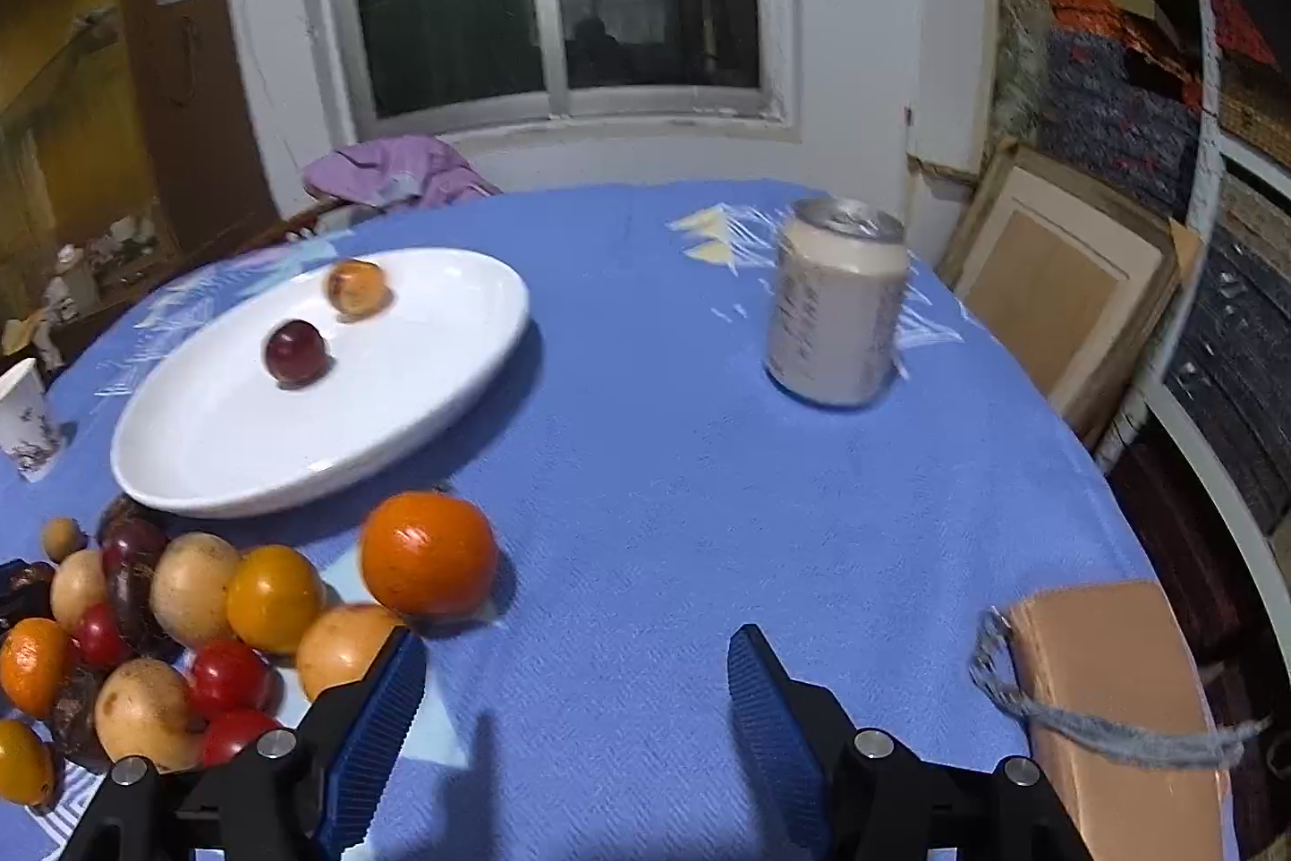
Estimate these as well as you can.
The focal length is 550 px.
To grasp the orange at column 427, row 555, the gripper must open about 1.8 inches.
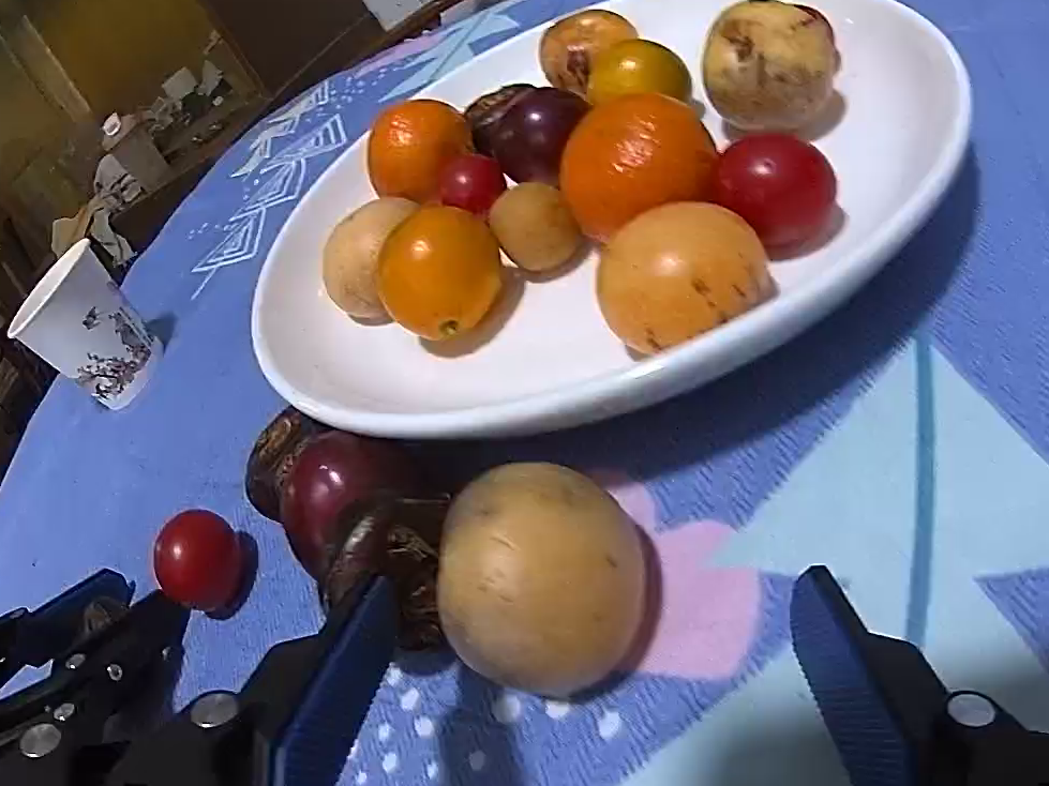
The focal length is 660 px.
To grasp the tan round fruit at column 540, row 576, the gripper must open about 1.6 inches.
